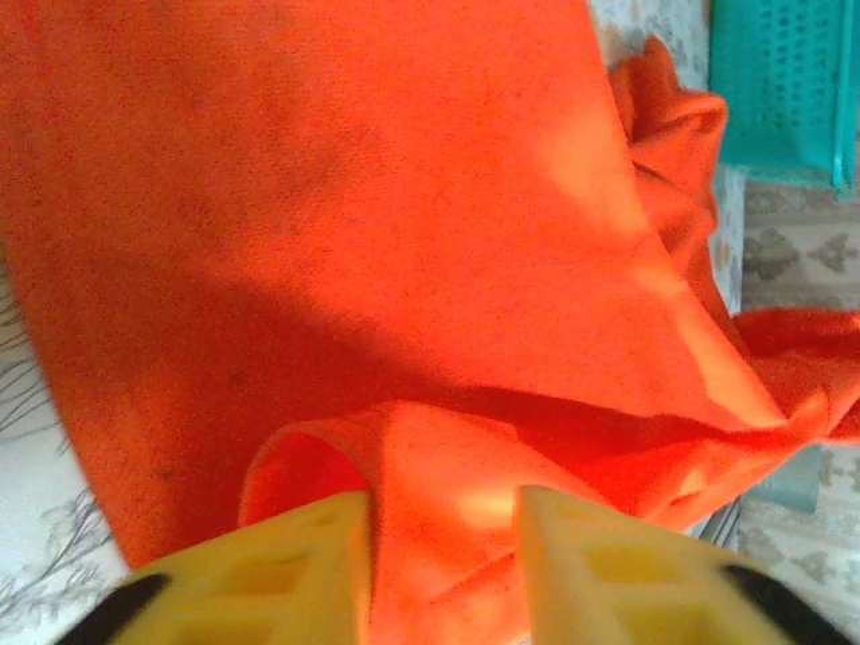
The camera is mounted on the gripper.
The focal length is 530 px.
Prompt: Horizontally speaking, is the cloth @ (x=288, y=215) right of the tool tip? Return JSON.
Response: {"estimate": false}

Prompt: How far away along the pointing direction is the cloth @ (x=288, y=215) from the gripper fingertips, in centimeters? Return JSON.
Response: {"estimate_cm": 6.7}

